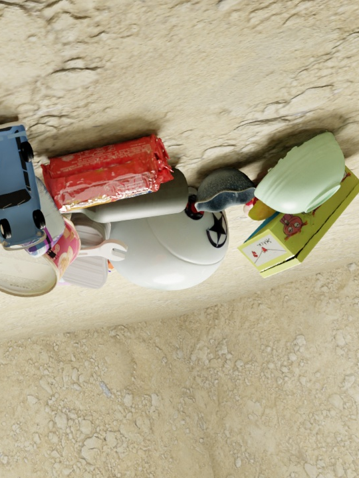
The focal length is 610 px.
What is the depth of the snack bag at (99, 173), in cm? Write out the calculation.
Edge pixels: (46, 187), (169, 157)
True size parallel to the image plane ~ 16.8 cm
Size in the image = sqrt((169 - 46)**2 + (187 - 157)**2) = 127 px
Depth = focal length * true size / size in the image = 610 * 16.8 / 127 = 80.7 cm
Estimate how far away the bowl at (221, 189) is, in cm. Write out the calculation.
Edge pixels: (194, 205), (255, 188)
True size parallel to the image plane ~ 10.7 cm
Size in the image = sqrt((255 - 194)**2 + (205 - 188)**2) = 63 px
Depth = focal length * true size / size in the image = 610 * 10.7 / 63 = 103.6 cm
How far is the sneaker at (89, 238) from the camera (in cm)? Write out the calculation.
Edge pixels: (87, 217), (77, 286)
True size parallel to the image plane ~ 12.5 cm
Size in the image = sqrt((87 - 77)**2 + (286 - 217)**2) = 70 px
Depth = focal length * true size / size in the image = 610 * 12.5 / 70 = 108.9 cm
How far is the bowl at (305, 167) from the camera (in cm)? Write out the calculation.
Edge pixels: (260, 200), (334, 135)
True size parallel to the image plane ~ 15.6 cm
Size in the image = sqrt((334 - 260)**2 + (200 - 135)**2) = 98 px
Depth = focal length * true size / size in the image = 610 * 15.6 / 98 = 97.1 cm
